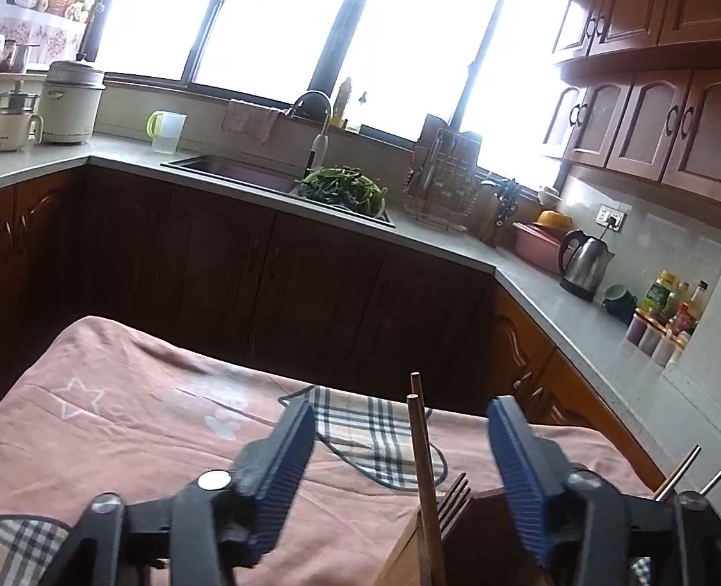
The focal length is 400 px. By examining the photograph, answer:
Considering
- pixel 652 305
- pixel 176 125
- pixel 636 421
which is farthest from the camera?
pixel 176 125

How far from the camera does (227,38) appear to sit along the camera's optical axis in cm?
157.1

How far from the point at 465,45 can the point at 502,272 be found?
124.8 centimetres

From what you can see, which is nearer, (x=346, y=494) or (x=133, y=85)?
(x=346, y=494)

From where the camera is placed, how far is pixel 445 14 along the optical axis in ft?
5.14

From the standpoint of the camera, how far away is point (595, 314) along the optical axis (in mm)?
1101

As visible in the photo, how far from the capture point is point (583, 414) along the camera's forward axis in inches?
26.52

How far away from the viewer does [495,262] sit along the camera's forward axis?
1.28 metres

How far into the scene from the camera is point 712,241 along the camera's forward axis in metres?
0.88

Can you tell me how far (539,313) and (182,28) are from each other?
203.1 cm

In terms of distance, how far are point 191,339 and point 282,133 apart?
35.49 inches

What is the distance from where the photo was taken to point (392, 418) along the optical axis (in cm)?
45.8

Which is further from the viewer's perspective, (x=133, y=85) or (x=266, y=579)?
(x=133, y=85)

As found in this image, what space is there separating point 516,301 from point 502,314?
72 mm

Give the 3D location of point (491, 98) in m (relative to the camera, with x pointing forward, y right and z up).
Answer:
(1.733, 0.633, 0.979)

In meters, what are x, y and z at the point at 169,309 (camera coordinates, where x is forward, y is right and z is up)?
(1.262, -0.666, -0.051)

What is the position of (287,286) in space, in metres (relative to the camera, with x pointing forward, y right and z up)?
(1.251, -0.233, 0.021)

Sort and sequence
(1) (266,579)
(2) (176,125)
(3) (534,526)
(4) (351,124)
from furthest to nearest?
1. (4) (351,124)
2. (2) (176,125)
3. (1) (266,579)
4. (3) (534,526)

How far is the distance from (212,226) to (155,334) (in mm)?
475

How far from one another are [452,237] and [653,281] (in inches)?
30.46

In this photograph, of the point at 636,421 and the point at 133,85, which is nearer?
the point at 636,421

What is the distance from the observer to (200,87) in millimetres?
1619

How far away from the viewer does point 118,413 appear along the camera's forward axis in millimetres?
322
